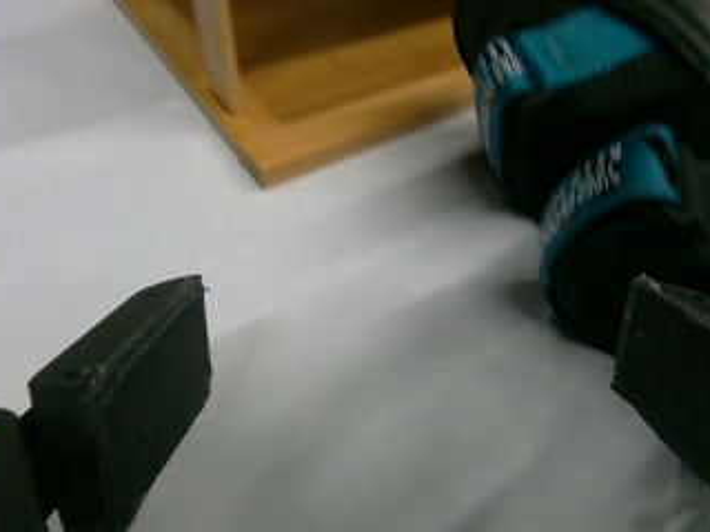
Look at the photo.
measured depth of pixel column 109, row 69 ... 22cm
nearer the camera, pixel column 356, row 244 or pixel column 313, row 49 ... Pixel column 356, row 244
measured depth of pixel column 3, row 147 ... 19cm
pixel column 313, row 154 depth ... 18cm
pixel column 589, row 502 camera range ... 12cm
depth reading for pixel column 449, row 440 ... 13cm
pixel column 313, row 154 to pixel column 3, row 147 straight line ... 12cm
